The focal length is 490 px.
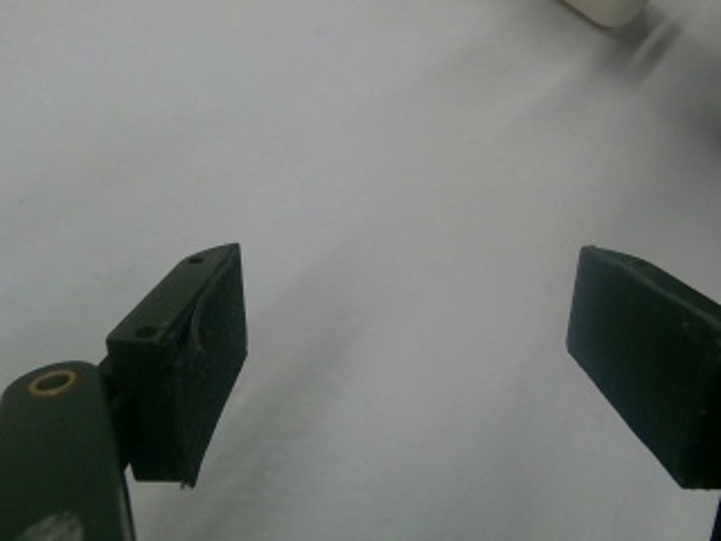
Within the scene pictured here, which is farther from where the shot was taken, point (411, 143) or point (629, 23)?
point (629, 23)

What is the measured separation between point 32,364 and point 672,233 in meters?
0.273

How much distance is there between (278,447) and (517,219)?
0.457 feet

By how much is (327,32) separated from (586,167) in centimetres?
14.6

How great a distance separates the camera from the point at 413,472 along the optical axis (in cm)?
15.2

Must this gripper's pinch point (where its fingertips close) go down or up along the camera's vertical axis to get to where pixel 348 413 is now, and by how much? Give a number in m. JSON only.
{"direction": "down", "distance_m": 0.043}

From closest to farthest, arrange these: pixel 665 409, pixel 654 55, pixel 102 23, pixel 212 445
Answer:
pixel 665 409
pixel 212 445
pixel 102 23
pixel 654 55

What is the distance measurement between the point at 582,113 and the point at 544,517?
20.9 centimetres

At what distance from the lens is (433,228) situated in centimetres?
20.0

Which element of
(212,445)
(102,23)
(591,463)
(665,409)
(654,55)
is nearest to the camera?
(665,409)

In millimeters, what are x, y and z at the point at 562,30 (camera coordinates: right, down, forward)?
(125, -149, 302)

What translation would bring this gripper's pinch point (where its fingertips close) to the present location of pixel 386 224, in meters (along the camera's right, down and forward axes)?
(0.001, -0.020, 0.083)

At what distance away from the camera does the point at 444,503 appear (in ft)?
0.491

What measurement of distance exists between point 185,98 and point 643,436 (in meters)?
0.190

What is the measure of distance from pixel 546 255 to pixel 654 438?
0.137 m

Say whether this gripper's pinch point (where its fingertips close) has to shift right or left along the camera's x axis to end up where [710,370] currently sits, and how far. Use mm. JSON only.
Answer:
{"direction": "right", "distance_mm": 41}

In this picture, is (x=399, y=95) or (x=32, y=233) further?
(x=399, y=95)

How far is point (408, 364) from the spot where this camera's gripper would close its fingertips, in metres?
0.065

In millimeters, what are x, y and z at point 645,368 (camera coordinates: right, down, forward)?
(49, 17, 83)

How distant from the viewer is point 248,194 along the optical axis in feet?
0.598

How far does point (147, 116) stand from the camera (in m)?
0.186

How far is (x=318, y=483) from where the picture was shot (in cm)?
14.2

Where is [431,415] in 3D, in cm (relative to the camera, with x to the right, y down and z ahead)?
(2.3, 4.8, 16.2)

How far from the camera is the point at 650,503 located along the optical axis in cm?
17.0

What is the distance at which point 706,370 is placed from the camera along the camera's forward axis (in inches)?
2.78

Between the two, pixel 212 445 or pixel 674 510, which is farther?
pixel 674 510

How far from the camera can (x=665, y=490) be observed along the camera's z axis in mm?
174
